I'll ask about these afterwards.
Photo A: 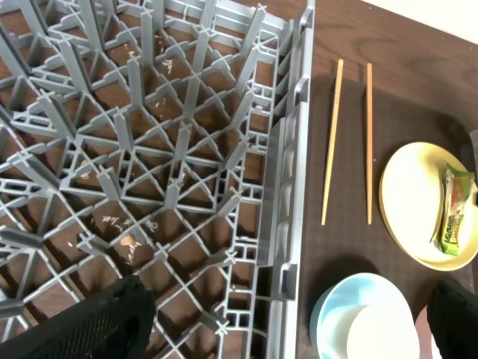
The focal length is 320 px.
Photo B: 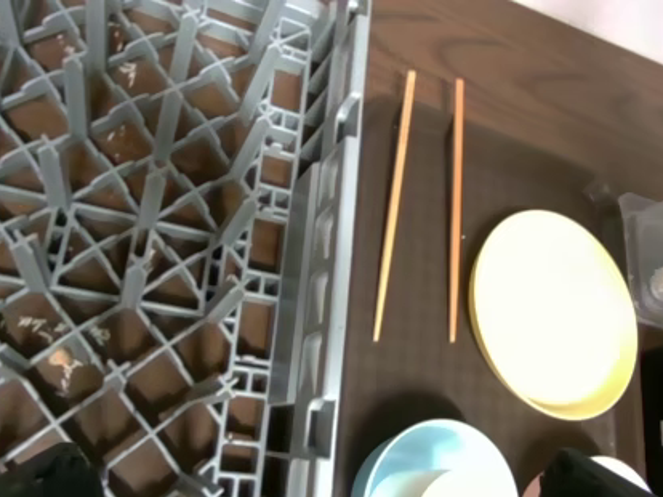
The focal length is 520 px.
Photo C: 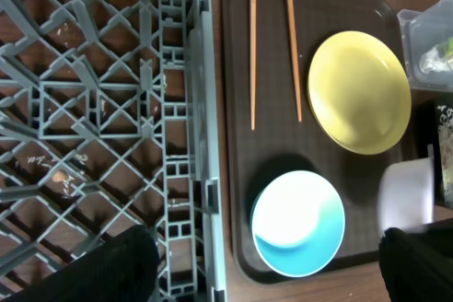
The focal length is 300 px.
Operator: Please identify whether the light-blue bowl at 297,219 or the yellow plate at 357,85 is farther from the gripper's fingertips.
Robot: the yellow plate
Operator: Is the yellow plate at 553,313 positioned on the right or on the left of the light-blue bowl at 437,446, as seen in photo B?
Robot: right
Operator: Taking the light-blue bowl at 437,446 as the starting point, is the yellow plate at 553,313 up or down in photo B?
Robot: up
